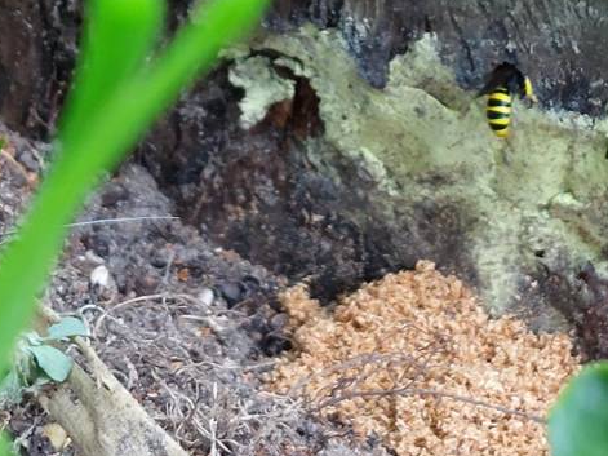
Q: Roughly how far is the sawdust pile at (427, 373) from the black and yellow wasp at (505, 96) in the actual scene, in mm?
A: 57 mm
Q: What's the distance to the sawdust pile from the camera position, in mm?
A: 289 mm
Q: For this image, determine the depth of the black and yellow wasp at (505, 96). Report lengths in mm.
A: 289 mm
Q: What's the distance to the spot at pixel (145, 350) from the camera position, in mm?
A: 271 mm
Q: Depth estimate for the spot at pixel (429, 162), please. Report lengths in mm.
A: 307 mm
